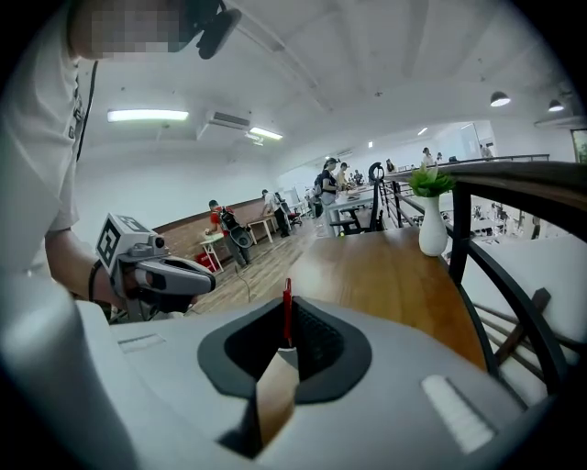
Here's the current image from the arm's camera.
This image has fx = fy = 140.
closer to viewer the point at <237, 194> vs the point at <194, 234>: The point at <194, 234>.
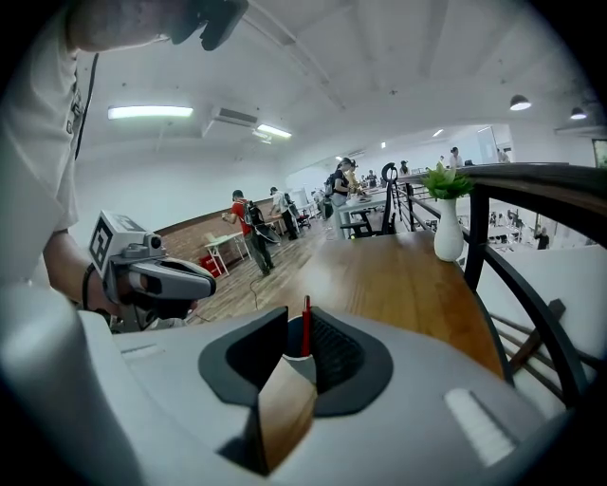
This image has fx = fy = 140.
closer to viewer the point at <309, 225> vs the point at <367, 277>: The point at <367, 277>.
